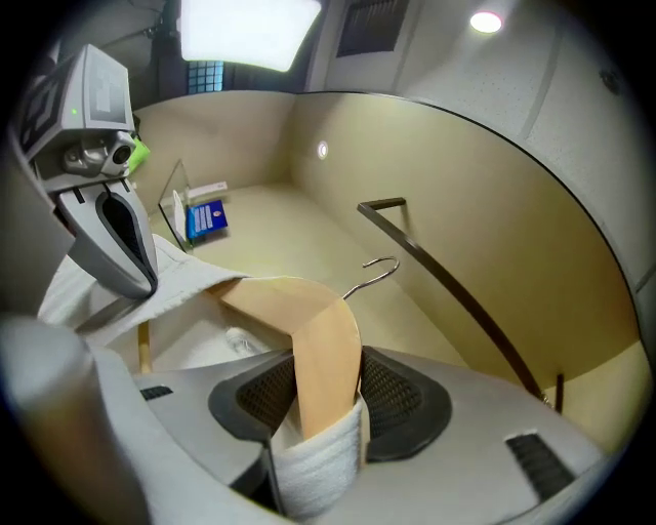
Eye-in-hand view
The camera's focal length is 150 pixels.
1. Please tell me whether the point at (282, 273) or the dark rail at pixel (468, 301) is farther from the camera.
point at (282, 273)
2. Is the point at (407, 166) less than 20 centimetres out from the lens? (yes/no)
no
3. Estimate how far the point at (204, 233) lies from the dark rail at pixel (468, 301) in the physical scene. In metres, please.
0.810
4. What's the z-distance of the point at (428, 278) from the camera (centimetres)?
47.0
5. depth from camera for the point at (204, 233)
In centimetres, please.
50.5
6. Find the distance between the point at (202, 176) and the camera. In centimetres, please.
66.5
